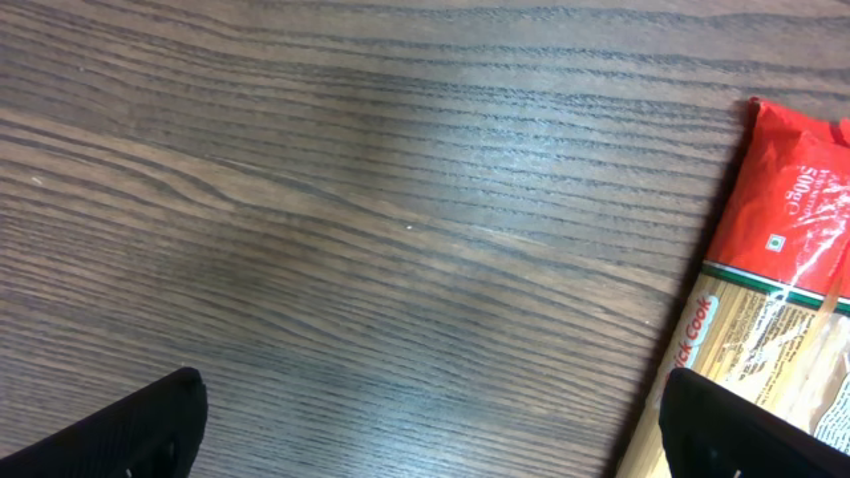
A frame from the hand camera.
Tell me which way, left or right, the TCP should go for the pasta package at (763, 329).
I'm going with right.

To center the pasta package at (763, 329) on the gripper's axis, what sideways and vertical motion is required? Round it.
It's 0.13 metres to the right and 0.03 metres down.

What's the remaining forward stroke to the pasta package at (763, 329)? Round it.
It's 0.06 metres.

